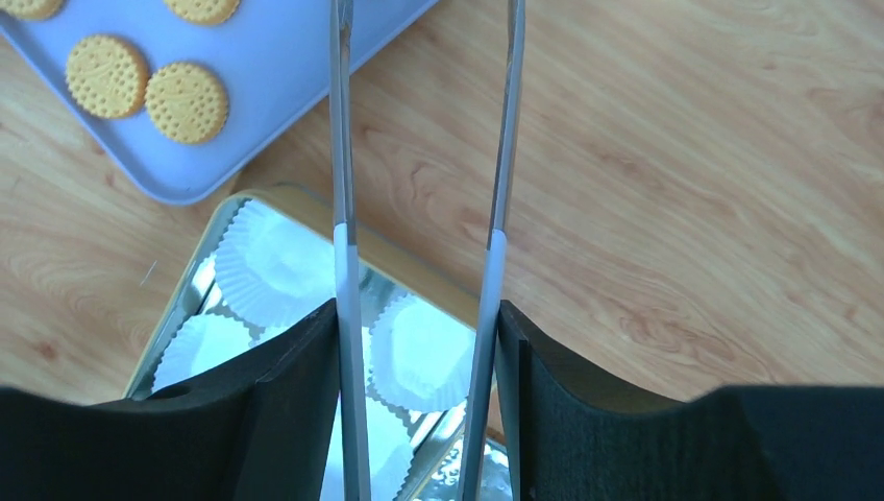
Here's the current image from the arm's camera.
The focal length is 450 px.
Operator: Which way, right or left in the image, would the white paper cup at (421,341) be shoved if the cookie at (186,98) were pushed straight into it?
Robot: right
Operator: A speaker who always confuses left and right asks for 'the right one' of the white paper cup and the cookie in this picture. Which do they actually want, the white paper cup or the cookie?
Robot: the cookie
